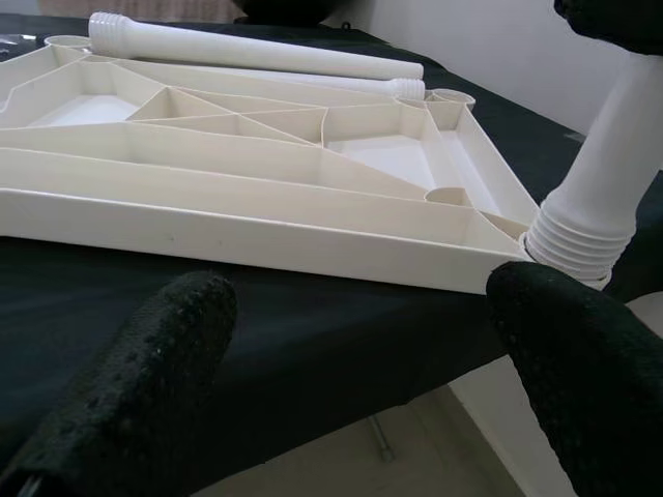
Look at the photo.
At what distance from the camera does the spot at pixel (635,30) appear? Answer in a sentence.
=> From the lens, the spot at pixel (635,30) is about 172 mm away.
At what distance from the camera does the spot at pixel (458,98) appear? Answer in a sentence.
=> From the lens, the spot at pixel (458,98) is about 514 mm away.
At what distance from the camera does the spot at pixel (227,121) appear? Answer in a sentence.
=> From the lens, the spot at pixel (227,121) is about 345 mm away.
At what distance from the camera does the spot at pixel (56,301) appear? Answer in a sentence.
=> From the lens, the spot at pixel (56,301) is about 211 mm away.
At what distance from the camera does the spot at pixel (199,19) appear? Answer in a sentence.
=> From the lens, the spot at pixel (199,19) is about 1108 mm away.
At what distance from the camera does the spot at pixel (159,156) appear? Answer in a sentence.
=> From the lens, the spot at pixel (159,156) is about 322 mm away.
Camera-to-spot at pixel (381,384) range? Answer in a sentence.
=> The estimated depth of the spot at pixel (381,384) from the camera is 249 mm.
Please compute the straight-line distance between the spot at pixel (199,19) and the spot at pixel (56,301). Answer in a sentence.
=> As the crow flies, the spot at pixel (199,19) to the spot at pixel (56,301) is 1119 mm.
